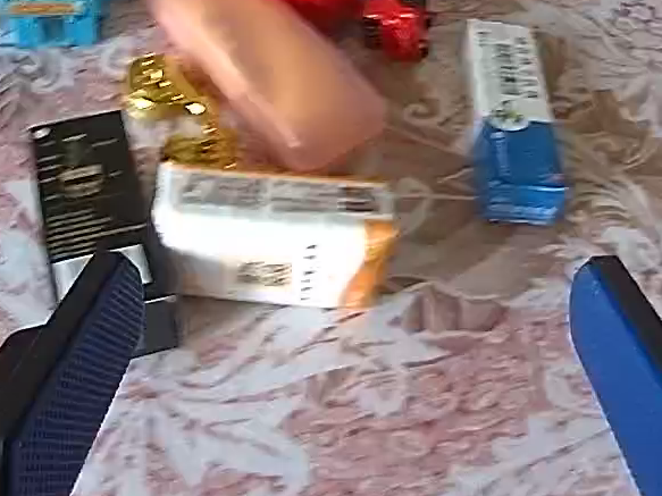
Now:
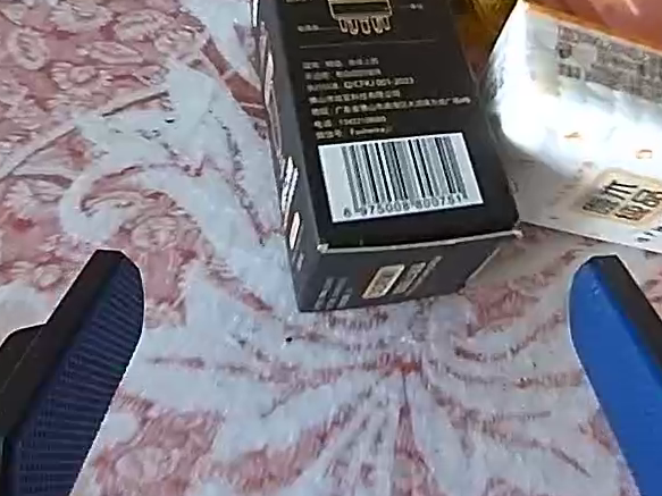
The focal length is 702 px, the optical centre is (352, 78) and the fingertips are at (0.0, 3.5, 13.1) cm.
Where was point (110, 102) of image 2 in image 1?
out of view
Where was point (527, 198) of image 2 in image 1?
[202, 280]
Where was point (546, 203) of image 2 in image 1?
[218, 282]
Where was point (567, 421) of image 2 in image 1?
[264, 424]
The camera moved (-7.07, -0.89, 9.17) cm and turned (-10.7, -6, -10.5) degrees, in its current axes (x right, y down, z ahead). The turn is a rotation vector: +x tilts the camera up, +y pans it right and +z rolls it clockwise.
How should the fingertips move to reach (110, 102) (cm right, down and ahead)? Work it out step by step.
Same point in image 1: out of view, so can't triangulate
Estimated depth ≈ 16.5 cm
Right of the camera ≈ -5.9 cm
Down from the camera ≈ 0.6 cm
From the fingertips = (right, down, depth) - fingertips = (-5.9, 0.6, 16.5) - (0.0, 3.5, 13.1) = (-5.9, -2.9, 3.4) cm
Between the fingers? no
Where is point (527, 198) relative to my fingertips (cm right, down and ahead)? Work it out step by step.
Same point in image 1: (202, 280)
Lens distortion: small
Without the rotation = (202, 280) rotated by (10.7, 6, 10.5) degrees = (260, 120)
Shift in x = 260 - 527 = -267 px
Pixels from centre = 260 - 352 = -92 px
Depth = (focal length · move right - pixels from centre · move ahead) / shift = (702 · (-7.07) - (-92) · 9.17) / (-267) = (-4963.14 - (-843.64)) / (-267) = -4119.5 / (-267) = 15.4 cm
Right of the camera ≈ 4.0 cm
Down from the camera ≈ 2.7 cm
From the fingertips = (right, down, depth) - fingertips = (4.0, 2.7, 15.4) - (0.0, 3.5, 13.1) = (4.0, -0.8, 2.3) cm
Between the fingers? no
